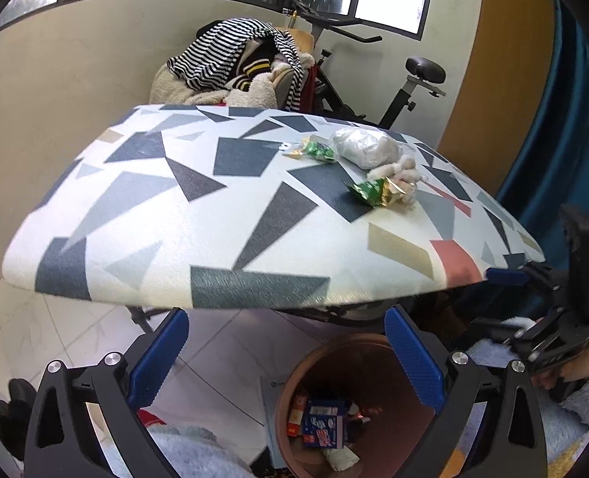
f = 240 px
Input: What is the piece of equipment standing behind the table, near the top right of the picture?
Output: It is an exercise bike.
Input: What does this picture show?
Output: A gripper's view of a room with a geometric-patterned table holding a few crumpled wrappers, a brown bin with packets in it below, and an exercise bike and a clothes-covered chair behind.
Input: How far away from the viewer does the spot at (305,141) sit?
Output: Roughly 41 centimeters from the viewpoint.
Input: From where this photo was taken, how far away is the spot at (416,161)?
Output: I'd estimate 52 centimeters.
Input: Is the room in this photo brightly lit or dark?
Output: Brightly lit
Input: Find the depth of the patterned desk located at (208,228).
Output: The depth is 22 centimeters.
